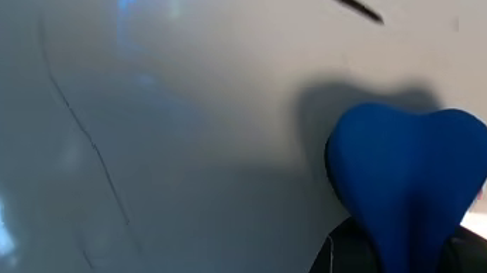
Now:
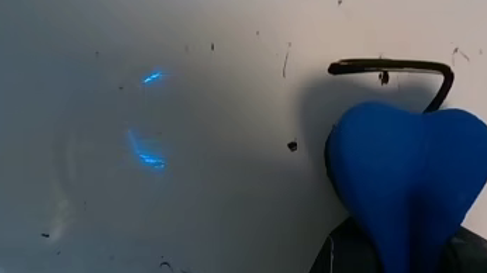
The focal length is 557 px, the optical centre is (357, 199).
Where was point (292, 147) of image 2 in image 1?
moved
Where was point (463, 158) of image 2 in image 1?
on the gripper
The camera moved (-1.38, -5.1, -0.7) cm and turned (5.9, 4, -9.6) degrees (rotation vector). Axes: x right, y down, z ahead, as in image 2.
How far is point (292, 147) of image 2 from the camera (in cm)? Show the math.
Match in image 1: it moved, so can't triangulate
Depth ≈ 14.0 cm
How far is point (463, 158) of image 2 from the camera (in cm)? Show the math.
Match in image 1: it moves with the camera, so can't triangulate
Depth ≈ 11.5 cm
